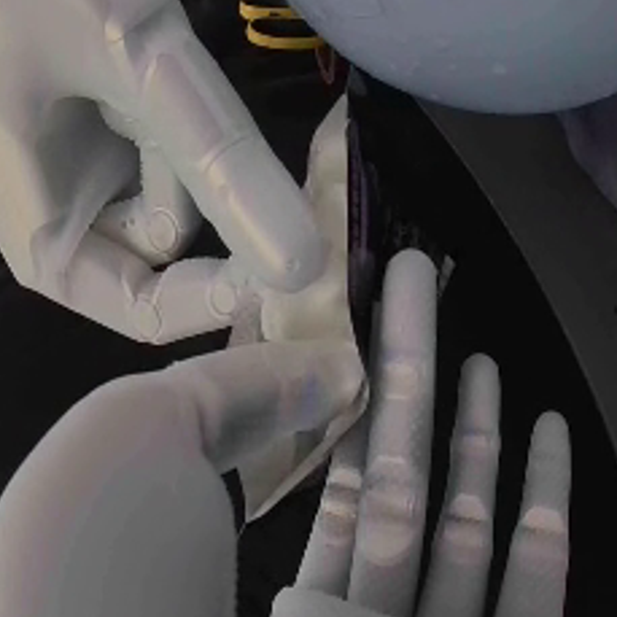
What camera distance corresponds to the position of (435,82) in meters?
0.114

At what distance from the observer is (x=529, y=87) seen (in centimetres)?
10.0

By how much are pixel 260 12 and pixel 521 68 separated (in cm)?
28.9

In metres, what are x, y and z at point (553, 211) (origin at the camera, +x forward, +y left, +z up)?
(0.245, -0.181, 0.066)

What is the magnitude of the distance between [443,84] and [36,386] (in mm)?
929

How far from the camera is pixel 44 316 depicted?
81.6 cm

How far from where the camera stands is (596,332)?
0.717 ft

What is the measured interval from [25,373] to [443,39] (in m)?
0.995

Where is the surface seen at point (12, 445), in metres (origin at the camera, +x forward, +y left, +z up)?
(0.647, 0.684, -0.218)

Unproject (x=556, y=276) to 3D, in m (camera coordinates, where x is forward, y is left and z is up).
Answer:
(0.250, -0.188, 0.029)

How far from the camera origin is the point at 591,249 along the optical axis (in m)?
0.216

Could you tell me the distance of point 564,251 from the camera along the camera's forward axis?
241 millimetres

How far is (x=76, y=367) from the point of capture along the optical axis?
718mm

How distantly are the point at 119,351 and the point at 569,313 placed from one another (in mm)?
764

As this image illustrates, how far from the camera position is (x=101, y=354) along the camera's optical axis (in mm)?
724

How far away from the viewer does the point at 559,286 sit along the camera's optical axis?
9.80 inches
